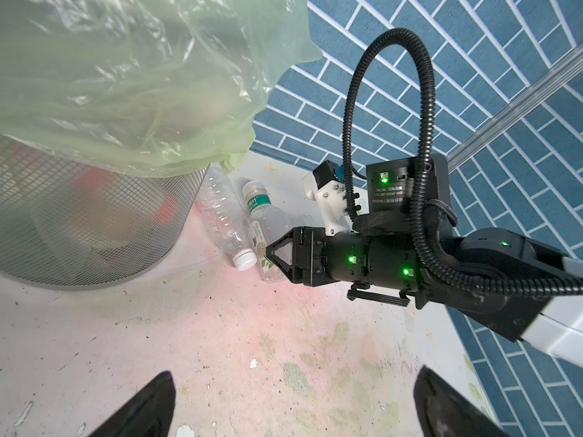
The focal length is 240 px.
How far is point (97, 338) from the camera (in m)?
0.260
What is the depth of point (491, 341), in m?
0.608
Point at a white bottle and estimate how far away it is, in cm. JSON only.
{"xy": [223, 214], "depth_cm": 41.7}
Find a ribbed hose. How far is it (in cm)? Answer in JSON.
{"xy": [547, 287], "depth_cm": 15.9}
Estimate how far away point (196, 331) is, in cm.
31.2
